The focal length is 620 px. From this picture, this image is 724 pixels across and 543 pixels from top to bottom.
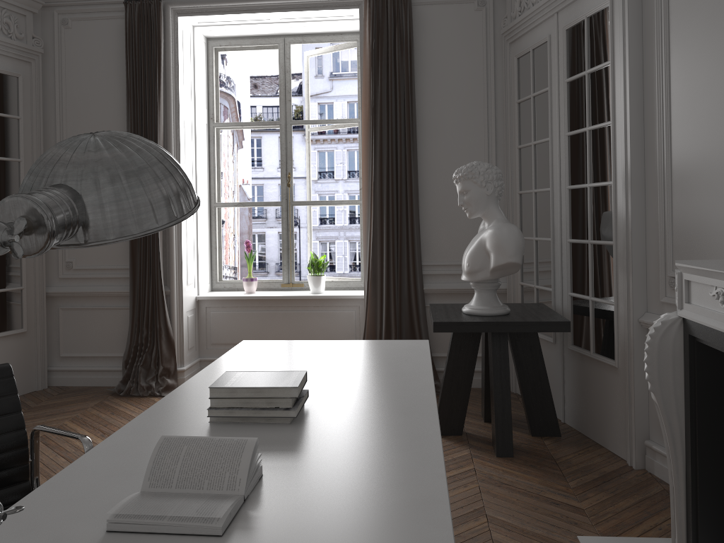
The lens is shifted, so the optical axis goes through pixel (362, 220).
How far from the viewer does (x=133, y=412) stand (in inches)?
173

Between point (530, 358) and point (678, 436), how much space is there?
1.42 m

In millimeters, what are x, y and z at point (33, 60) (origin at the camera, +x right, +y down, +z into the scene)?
(-2637, -1287, 5017)

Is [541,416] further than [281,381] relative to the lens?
Yes

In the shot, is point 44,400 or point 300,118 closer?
point 44,400

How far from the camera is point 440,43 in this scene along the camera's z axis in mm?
4914

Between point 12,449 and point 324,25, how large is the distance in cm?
440

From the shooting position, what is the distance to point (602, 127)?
139 inches

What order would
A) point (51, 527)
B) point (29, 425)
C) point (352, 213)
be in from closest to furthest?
point (51, 527) → point (29, 425) → point (352, 213)

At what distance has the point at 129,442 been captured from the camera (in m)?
1.65

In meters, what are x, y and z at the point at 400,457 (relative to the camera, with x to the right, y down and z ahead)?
(0.09, 0.57, 1.51)

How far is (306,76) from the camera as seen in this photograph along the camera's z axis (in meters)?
6.15

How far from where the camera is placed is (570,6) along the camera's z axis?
12.6 ft

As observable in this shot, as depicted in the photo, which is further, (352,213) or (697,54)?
(352,213)

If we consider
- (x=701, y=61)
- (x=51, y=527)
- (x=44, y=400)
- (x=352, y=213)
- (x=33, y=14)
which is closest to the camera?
(x=51, y=527)

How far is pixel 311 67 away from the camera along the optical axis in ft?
28.1

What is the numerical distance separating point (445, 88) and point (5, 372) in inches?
151

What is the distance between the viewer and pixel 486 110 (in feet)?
16.0

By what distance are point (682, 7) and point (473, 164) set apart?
134cm

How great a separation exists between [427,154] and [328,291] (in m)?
1.55

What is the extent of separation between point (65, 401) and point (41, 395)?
0.32 m

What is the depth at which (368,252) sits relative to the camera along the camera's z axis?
4802 millimetres

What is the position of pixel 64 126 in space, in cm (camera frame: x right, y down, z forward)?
(-245, -77, 516)
